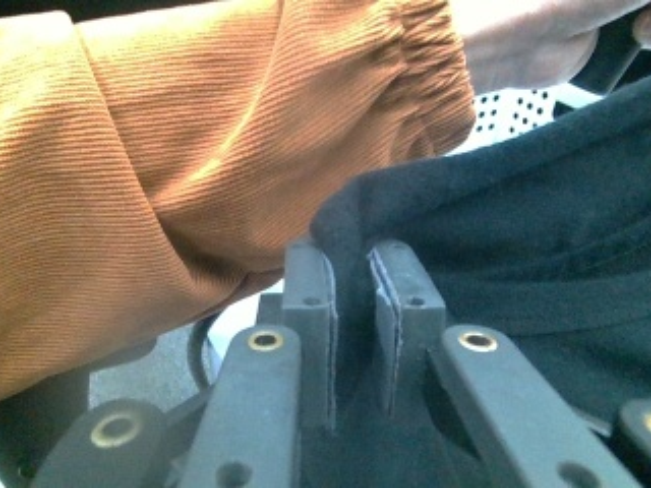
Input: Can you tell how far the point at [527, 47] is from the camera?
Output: I'd estimate 0.190 m.
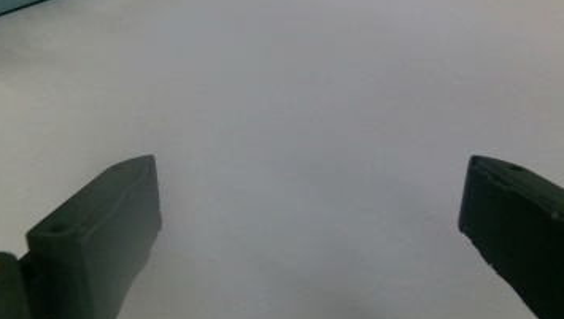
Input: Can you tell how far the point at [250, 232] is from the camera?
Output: I'd estimate 0.162 m.
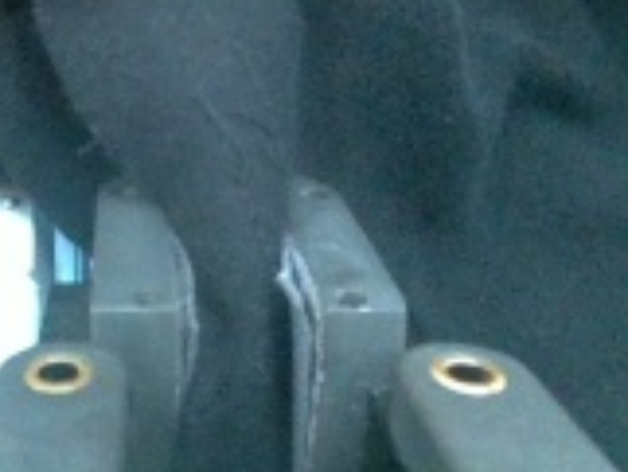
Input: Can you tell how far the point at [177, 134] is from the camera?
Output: I'd estimate 0.102 m.
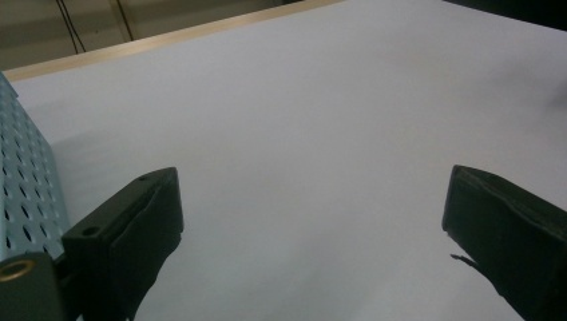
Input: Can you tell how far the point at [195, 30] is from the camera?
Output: I'd estimate 0.495 m.
